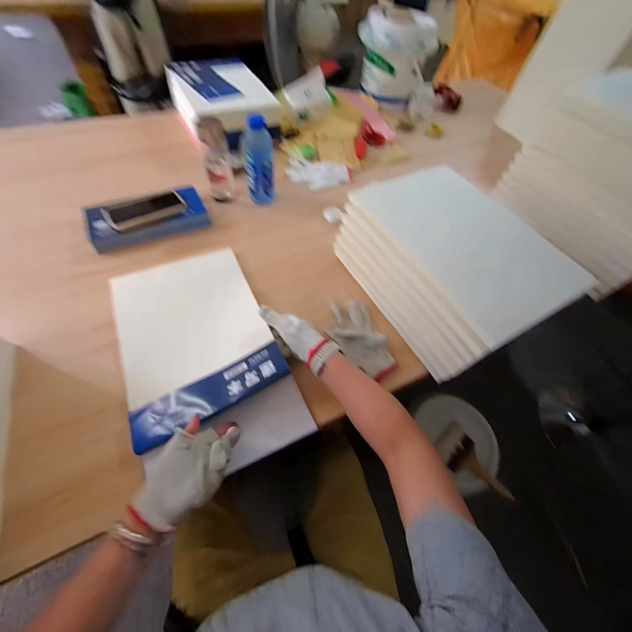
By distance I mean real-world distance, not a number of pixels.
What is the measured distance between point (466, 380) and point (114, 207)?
1.67 meters

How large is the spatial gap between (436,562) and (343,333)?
1.189 ft

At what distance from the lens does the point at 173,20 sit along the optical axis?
174.0 centimetres

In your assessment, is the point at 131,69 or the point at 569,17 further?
the point at 131,69

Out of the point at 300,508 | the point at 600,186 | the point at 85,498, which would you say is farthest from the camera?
the point at 600,186

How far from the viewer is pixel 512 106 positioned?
1.09 meters

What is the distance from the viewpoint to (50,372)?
18.83 inches

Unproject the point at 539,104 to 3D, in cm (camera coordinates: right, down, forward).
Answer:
(77.0, -72.8, 98.6)

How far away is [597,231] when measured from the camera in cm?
72.4

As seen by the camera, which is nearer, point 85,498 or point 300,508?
point 85,498

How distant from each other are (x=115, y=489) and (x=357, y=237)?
0.58 metres

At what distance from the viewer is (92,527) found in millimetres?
379

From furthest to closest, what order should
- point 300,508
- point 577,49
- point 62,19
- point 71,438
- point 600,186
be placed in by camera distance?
point 62,19 > point 577,49 > point 600,186 > point 300,508 > point 71,438

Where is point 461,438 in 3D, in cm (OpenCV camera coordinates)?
(40.4, 34.0, 79.4)

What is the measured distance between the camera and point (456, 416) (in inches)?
34.20

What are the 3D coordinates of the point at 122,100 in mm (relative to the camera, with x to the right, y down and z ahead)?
(-1225, -1370, 1785)

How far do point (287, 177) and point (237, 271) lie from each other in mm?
397

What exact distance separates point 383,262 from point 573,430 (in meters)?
1.40

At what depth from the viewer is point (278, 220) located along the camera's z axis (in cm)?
76.5

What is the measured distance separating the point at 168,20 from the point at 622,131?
93.83 inches

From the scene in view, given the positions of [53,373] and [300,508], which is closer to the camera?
[53,373]

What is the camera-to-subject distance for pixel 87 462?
1.403 ft

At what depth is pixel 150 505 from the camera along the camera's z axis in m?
0.34
